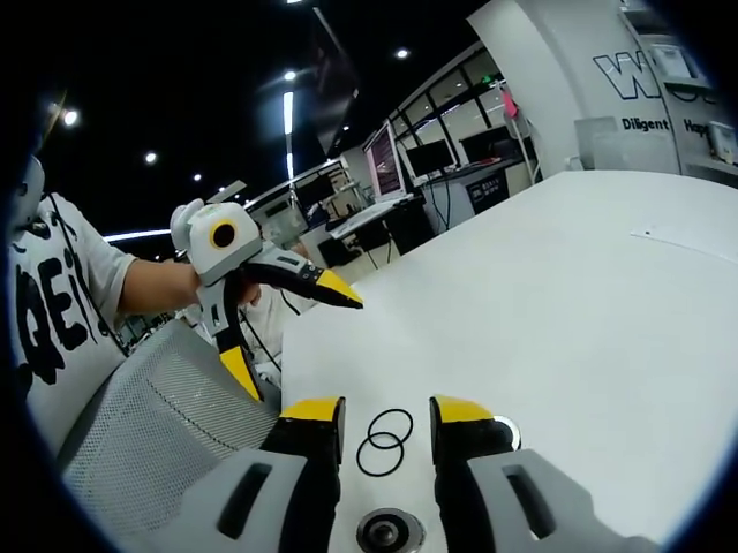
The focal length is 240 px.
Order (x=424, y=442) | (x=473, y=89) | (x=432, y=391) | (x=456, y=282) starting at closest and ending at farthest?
(x=424, y=442) → (x=432, y=391) → (x=456, y=282) → (x=473, y=89)

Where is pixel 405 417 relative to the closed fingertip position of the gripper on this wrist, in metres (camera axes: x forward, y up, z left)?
(0.071, -0.060, -0.018)

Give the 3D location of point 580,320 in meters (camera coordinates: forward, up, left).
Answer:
(0.186, -0.039, -0.204)

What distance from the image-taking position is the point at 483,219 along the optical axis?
598mm

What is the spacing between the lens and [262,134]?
2.877 meters

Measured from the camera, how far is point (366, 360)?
0.984 ft

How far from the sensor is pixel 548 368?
167mm

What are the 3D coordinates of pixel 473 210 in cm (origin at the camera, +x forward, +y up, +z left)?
(194.0, 63.1, -79.7)

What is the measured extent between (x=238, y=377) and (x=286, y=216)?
180.56 inches

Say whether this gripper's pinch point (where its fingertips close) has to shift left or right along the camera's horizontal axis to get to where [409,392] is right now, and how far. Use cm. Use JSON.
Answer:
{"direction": "right", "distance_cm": 2.4}

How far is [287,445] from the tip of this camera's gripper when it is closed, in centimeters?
7.0

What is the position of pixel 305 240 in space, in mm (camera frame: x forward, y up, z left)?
(3592, 662, 1170)

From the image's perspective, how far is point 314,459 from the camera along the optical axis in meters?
0.062

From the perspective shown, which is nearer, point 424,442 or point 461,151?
point 424,442

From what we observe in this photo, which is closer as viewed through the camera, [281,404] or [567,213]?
[281,404]

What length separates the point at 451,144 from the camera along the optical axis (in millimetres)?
3497

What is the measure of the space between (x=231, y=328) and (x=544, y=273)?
374 millimetres

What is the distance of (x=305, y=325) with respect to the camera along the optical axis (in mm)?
479

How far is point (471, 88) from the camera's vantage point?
8.263ft

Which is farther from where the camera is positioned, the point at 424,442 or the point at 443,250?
the point at 443,250

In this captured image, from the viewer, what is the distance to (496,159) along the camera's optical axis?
6.280ft

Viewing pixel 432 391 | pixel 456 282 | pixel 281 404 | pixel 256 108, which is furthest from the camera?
pixel 256 108

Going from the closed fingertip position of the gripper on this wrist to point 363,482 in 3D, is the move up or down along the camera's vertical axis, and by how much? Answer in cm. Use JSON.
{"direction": "down", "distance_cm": 9.9}

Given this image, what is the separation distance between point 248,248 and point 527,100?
101.67 inches

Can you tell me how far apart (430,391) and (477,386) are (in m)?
0.046

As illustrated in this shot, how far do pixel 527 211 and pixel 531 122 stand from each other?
2.041 meters

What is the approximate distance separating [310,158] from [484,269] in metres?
4.955
